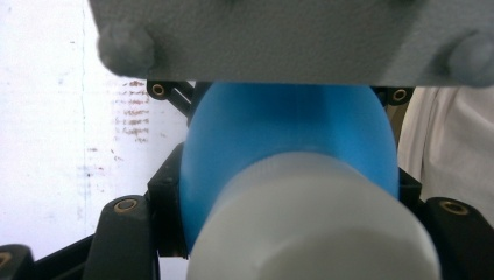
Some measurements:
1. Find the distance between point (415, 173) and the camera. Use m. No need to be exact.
Approx. 0.37 metres
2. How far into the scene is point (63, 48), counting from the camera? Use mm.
Approx. 288 millimetres
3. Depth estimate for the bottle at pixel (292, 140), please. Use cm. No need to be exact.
Approx. 7 centimetres
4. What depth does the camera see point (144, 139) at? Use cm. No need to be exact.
Approx. 30 centimetres
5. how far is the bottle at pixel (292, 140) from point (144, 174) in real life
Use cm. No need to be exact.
Approx. 27 centimetres
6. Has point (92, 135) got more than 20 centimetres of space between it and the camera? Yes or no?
Yes
